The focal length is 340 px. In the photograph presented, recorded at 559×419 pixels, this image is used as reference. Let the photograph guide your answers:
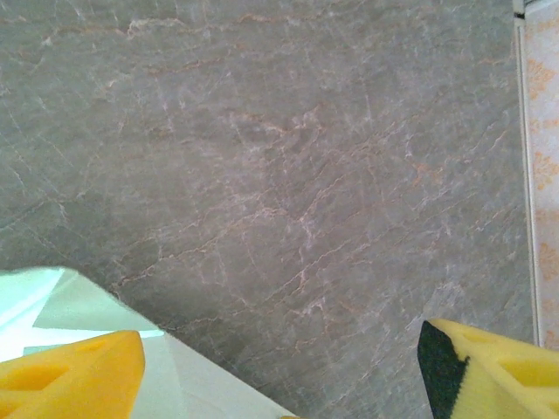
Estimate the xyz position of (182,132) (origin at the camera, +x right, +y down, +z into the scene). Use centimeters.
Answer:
(-6.4, -5.4, 23.7)

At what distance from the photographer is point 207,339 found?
0.245 metres

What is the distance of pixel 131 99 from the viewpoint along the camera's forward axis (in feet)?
0.725

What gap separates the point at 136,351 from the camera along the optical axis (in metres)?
0.092

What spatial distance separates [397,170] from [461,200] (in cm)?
10.7

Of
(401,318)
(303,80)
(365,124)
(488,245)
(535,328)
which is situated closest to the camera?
(303,80)

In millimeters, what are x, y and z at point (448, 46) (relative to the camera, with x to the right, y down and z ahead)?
(193, -182, 378)

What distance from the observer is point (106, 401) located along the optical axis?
0.078 m

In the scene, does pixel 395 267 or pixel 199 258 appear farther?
pixel 395 267

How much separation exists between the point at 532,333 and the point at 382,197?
33.4 cm

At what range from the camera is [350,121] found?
0.309 meters

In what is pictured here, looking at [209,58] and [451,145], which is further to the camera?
[451,145]

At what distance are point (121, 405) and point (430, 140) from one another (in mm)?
364

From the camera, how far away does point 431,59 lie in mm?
363

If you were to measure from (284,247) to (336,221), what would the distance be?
5.7cm

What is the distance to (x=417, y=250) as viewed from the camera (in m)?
0.352

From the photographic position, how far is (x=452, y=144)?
38.0cm
